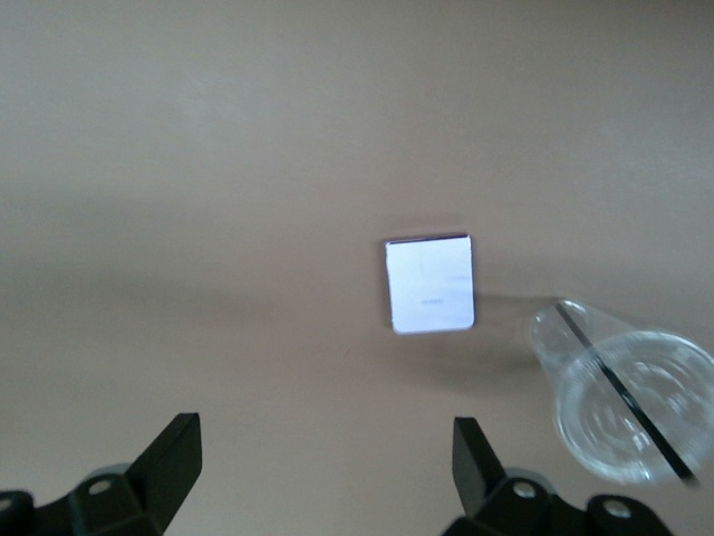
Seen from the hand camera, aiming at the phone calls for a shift up.
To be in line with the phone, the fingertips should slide 7.7 cm to the right.
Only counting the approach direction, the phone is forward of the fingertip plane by 23.3 cm.
